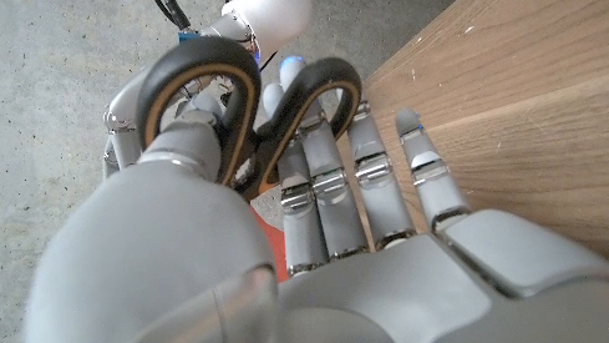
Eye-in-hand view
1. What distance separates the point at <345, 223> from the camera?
96 mm.
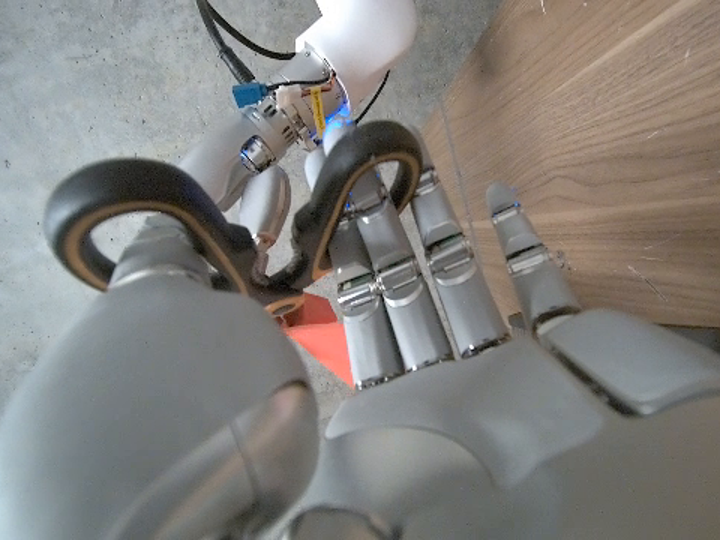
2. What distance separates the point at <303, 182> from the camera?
840 mm.
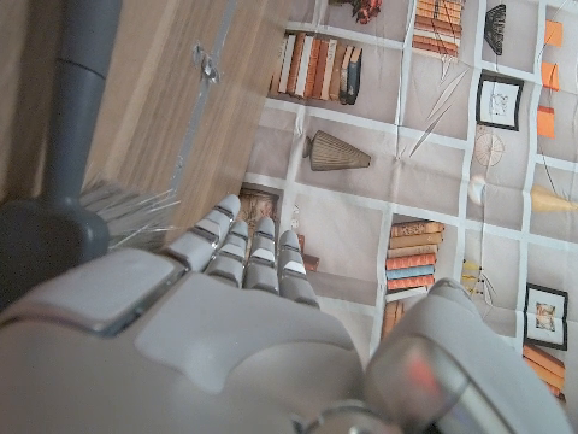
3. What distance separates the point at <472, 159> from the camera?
544 mm.
